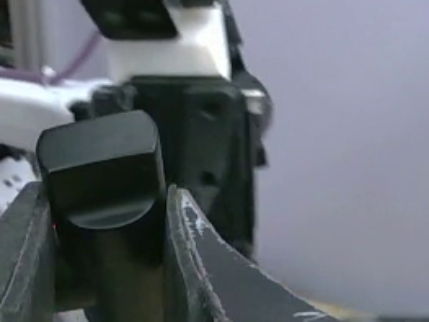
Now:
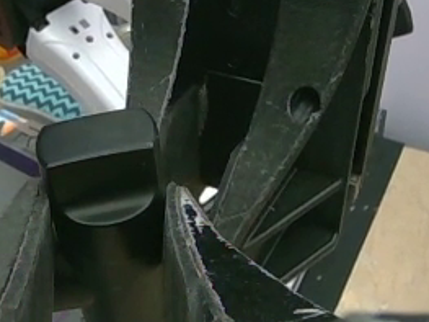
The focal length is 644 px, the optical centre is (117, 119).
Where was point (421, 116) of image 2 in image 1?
[286, 266]
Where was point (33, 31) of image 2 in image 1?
out of view
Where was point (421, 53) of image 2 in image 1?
[284, 211]
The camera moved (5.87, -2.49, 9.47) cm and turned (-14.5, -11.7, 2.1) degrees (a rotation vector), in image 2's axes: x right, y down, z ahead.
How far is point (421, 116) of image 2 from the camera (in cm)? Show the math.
Same point in image 1: (286, 266)
Lens distortion: small
Corrected for the turn = (286, 266) rotated by (14.5, 11.7, -2.1) degrees = (434, 96)
Parallax in y = 96 - 116 = -20 px
Pixels from centre = 96 - 119 = -23 px
Depth = (focal length * move down - pixels from centre * move ahead) / parallax = (644 * (-2.49) - (-23) * 9.47) / (-20) = (-1603.56 - (-217.81)) / (-20) = -1385.75 / (-20) = 69.3 cm
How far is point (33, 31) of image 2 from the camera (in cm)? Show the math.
Same point in image 1: out of view, so can't triangulate
Estimated depth ~ 51.6 cm
